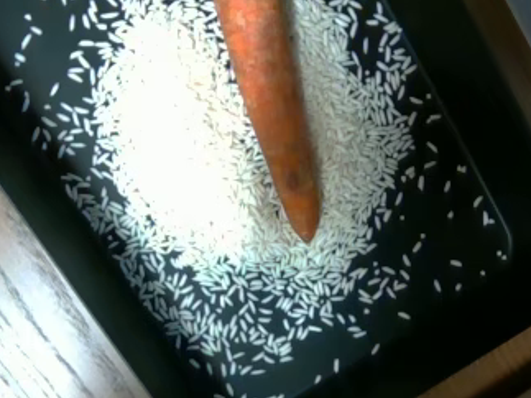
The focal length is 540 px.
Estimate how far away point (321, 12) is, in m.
0.23
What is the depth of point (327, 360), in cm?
26.0
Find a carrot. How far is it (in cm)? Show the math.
Pixel: (258, 0)
Endpoints: (245, 103), (301, 89)
Size in the image = sqrt((301 - 245)^2 + (103 - 89)^2) = 58 px
Physical size: about 2.4 cm
Depth = focal length * physical size / size in the image = 540 * 2.4 / 58 = 22.3 cm
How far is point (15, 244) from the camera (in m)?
0.24
